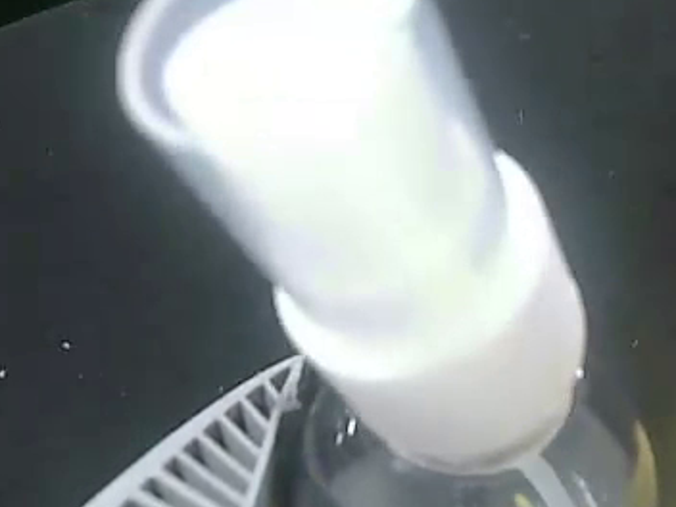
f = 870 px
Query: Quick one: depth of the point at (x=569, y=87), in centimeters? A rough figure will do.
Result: around 30 cm
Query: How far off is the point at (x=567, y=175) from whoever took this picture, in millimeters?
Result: around 272 mm
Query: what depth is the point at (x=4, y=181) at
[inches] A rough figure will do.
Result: around 13 in
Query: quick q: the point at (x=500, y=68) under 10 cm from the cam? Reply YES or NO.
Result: NO
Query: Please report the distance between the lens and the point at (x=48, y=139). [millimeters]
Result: around 335 mm
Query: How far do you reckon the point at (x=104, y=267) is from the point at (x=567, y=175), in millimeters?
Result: around 148 mm
